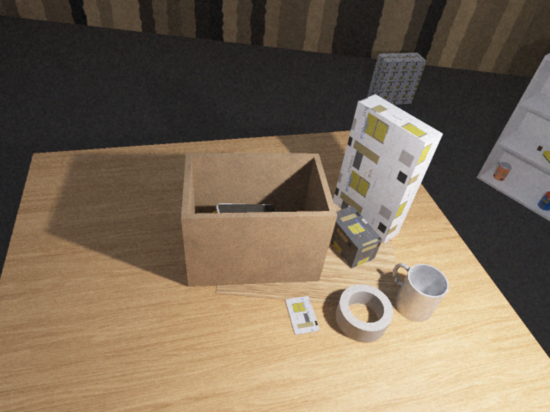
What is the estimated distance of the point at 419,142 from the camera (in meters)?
0.850

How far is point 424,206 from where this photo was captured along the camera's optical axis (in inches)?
46.53

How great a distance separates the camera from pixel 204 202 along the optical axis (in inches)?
39.43

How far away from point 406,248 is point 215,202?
501 mm

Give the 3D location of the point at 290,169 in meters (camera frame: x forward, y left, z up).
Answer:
(0.956, -0.035, 0.085)

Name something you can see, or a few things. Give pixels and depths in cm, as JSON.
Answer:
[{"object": "box", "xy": [354, 238], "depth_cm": 96.3}, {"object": "card", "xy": [302, 315], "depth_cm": 89.1}]

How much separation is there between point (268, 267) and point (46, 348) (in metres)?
0.461

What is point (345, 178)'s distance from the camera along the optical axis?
3.530ft

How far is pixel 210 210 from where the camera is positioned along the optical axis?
1.022 meters

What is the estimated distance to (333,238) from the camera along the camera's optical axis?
3.386ft

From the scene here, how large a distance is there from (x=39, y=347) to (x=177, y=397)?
0.957 feet

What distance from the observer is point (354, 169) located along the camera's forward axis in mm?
1036

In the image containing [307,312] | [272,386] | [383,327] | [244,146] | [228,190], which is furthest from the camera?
[244,146]

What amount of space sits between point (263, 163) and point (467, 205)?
204.8 cm

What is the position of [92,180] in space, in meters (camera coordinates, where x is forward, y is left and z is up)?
(1.139, 0.506, 0.070)

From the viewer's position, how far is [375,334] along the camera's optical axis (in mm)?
837

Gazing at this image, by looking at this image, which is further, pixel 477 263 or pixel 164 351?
pixel 477 263

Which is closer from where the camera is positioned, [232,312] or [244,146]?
[232,312]
